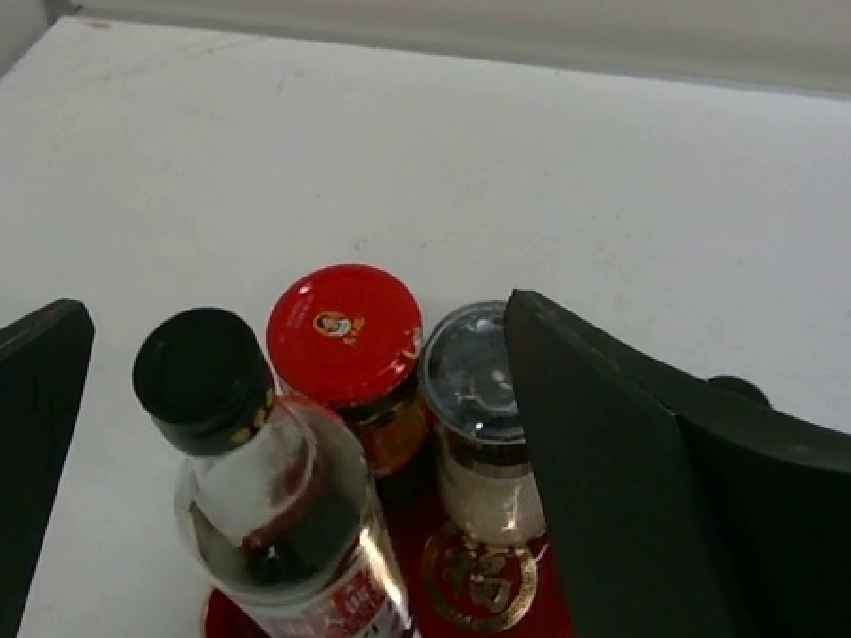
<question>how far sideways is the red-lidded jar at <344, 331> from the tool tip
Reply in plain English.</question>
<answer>With respect to the gripper tips, the lateral displacement of the red-lidded jar at <344, 331> is 1.5 cm to the right.</answer>
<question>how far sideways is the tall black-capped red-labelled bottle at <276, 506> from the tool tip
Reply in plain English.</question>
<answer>With respect to the gripper tips, the lateral displacement of the tall black-capped red-labelled bottle at <276, 506> is 0.8 cm to the left.</answer>
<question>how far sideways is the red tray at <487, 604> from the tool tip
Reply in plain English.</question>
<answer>With respect to the gripper tips, the lateral displacement of the red tray at <487, 604> is 8.5 cm to the right.</answer>
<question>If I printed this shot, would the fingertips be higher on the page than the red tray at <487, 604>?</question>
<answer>Yes.</answer>
